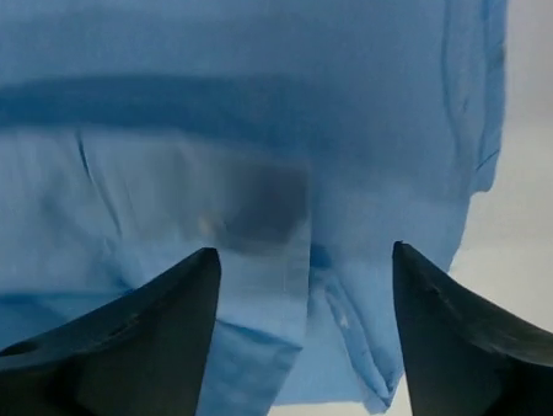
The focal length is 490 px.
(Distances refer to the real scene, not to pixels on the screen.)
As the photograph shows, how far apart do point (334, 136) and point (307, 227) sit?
39 mm

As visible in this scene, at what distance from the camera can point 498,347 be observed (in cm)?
6.9

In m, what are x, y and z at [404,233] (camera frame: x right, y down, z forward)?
(0.054, 0.011, 0.202)

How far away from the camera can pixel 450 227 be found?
204mm

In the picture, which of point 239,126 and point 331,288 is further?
point 331,288

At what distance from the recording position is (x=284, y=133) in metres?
0.172

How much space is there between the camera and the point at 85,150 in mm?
174

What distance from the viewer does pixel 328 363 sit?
240 millimetres

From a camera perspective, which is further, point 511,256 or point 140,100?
point 511,256

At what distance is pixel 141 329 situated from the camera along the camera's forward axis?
0.289 ft

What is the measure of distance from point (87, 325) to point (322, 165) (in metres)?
0.109

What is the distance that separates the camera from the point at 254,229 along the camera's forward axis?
194 millimetres

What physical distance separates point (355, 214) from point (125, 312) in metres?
0.116

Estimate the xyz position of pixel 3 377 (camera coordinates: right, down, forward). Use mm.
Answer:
(-28, 17, 52)

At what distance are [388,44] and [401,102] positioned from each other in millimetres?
21

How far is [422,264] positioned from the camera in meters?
0.119

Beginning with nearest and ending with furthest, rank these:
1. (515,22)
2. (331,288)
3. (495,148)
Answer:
(515,22)
(495,148)
(331,288)

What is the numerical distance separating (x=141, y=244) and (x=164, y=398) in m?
0.106

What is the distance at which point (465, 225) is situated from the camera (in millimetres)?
205

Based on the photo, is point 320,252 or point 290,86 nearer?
point 290,86

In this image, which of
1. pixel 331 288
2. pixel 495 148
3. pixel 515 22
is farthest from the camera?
pixel 331 288

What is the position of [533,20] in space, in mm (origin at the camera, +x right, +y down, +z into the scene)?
(87, -63, 154)

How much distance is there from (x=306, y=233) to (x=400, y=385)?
0.454 ft
